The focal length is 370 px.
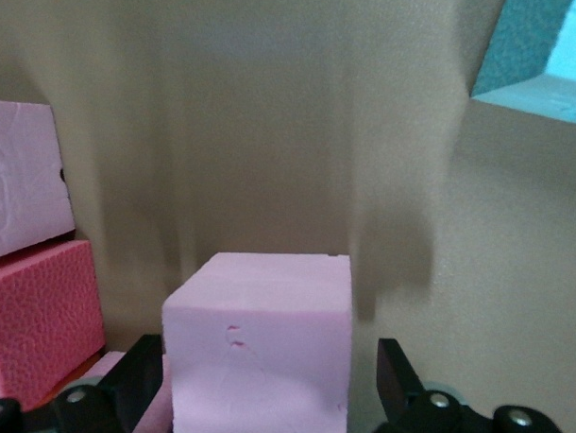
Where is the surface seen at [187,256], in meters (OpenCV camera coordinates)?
(-0.049, 0.020, 0.181)

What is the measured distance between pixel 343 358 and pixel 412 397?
0.024 metres

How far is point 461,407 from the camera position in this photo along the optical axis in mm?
102

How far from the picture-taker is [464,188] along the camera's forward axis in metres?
0.154

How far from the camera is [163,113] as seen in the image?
0.550 ft

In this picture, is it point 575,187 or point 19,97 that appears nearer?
point 575,187

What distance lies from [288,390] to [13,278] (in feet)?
0.384

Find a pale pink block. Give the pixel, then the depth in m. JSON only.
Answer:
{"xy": [263, 347], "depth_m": 0.117}

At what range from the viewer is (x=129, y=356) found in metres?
0.131

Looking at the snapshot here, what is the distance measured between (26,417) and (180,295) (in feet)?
0.173

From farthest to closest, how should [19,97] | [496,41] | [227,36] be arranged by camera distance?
[19,97] > [227,36] > [496,41]

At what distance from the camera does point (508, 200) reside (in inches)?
5.98

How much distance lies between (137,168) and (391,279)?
0.427 feet

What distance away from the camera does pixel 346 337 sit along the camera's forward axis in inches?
4.40

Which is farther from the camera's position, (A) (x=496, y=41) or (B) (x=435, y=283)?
(B) (x=435, y=283)

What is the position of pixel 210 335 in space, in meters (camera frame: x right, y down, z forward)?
(-0.025, 0.038, 0.118)

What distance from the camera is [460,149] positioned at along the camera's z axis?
15.1 cm

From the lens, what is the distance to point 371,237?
0.164m
